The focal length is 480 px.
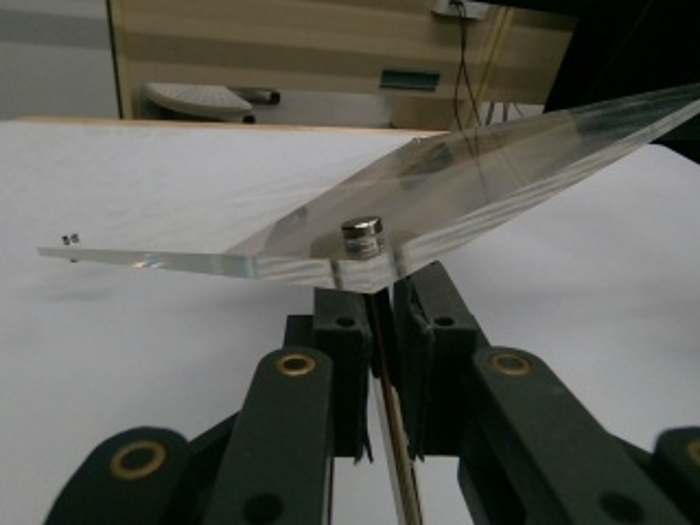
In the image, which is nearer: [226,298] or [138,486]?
[138,486]

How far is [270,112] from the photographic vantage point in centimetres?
200.9

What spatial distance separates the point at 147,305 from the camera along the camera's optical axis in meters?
0.262

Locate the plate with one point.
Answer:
(473, 173)

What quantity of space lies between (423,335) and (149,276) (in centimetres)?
24.1

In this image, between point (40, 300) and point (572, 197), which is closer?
point (40, 300)

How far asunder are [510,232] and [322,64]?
3.916ft

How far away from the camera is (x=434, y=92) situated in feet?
5.206

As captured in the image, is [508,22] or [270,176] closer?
[270,176]

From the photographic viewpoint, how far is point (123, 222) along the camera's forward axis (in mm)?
318

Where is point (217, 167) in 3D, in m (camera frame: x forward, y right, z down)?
(0.401, -0.114, -0.081)

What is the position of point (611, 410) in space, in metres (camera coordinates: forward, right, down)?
(0.264, 0.142, 0.080)

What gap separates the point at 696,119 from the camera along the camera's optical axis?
289mm

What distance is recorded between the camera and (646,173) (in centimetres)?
56.6

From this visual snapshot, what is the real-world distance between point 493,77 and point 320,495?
173.5 cm

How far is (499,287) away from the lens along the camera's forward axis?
338mm

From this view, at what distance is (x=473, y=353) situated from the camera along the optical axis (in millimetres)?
77

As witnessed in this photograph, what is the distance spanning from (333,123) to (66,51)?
43.04 inches
